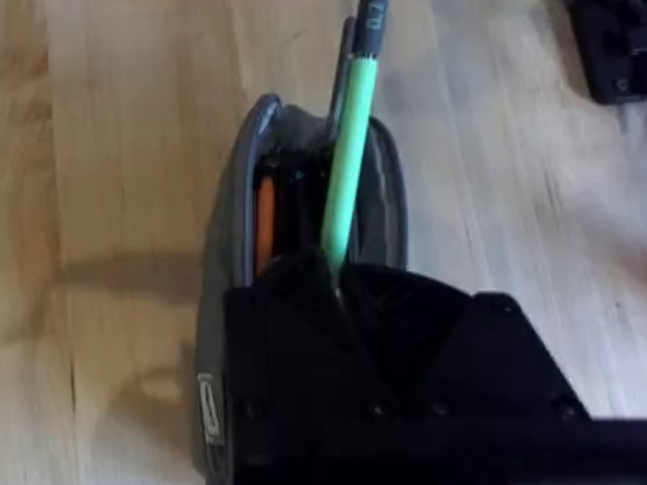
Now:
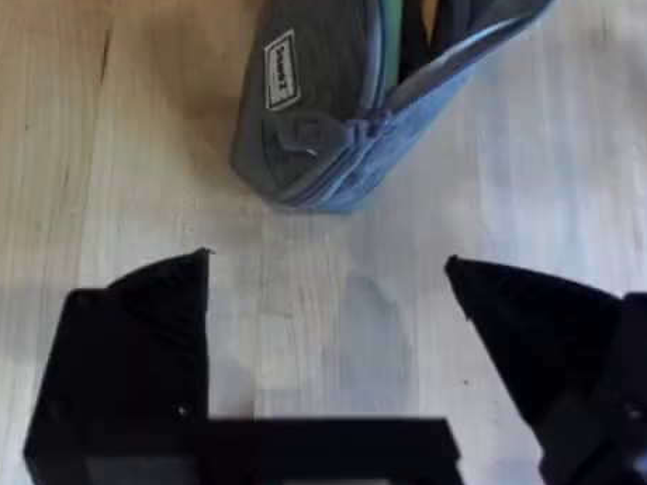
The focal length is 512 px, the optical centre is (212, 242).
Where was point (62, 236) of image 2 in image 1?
out of view
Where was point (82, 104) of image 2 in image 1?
[64, 435]
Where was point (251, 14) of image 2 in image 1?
[188, 304]
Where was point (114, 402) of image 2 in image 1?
on the gripper
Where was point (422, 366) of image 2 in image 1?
out of view
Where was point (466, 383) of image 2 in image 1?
out of view
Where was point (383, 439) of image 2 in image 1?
on the gripper
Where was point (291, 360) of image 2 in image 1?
out of view
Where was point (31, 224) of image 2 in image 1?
out of view
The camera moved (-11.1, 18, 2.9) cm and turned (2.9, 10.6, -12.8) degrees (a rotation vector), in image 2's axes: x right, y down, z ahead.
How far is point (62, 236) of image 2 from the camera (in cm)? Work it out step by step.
Same point in image 1: out of view, so can't triangulate
Depth by eye ≈ 25.0 cm
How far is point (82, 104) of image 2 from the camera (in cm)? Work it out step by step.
Same point in image 1: (64, 435)
Lens distortion: small
With the camera's turn undone = (64, 435) rotated by (-2.9, -10.6, 12.8) degrees = (-97, 430)
Disparity in y = 430 - 104 = 326 px
Pixels from centre = 430 - 242 = 188 px
Depth = (focal length × move down - pixels from centre × move ahead) / disparity = (512 × 18 - 188 × 2.9) / 326 = (9216 - 545.2) / 326 = 8670.8 / 326 = 26.6 cm
